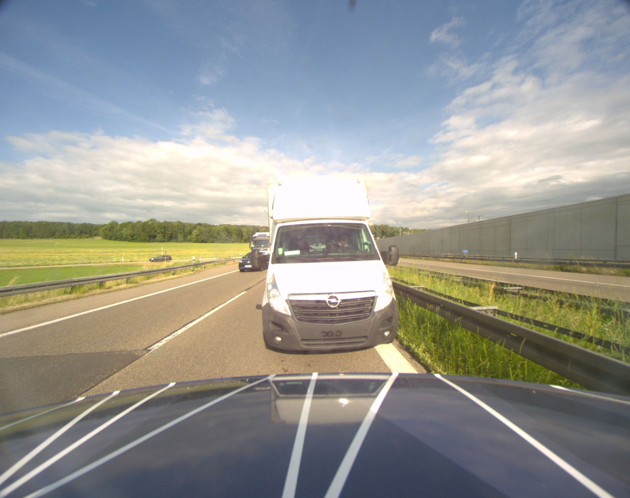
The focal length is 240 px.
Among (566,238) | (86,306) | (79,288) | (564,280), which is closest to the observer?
(86,306)

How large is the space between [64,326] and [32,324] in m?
1.07

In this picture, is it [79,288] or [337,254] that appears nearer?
[337,254]

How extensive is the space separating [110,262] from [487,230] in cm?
7306

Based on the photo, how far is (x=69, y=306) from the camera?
850 cm

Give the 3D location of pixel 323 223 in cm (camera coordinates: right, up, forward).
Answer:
(15, 46, 430)

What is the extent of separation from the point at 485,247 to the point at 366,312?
127 ft

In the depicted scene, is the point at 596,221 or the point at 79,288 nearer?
the point at 79,288

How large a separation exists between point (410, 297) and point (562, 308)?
98.1 inches

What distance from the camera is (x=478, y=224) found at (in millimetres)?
35160

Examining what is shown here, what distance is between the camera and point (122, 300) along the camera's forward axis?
930cm

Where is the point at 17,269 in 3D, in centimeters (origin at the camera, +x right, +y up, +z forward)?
(-4908, -340, 3923)

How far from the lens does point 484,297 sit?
5445mm

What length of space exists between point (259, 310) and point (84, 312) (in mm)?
7685

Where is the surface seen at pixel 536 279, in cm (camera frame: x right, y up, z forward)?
(1221, -169, 1304)

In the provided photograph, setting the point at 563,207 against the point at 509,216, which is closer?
the point at 563,207

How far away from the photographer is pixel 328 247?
5132 mm

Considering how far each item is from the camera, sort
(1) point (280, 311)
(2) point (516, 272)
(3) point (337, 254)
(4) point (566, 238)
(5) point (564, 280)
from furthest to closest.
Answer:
1. (4) point (566, 238)
2. (2) point (516, 272)
3. (5) point (564, 280)
4. (3) point (337, 254)
5. (1) point (280, 311)

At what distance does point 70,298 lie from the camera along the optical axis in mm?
9514

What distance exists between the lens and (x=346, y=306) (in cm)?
299

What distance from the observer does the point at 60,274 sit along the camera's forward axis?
113 ft

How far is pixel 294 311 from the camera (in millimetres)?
3006

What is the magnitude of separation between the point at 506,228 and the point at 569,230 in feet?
23.9
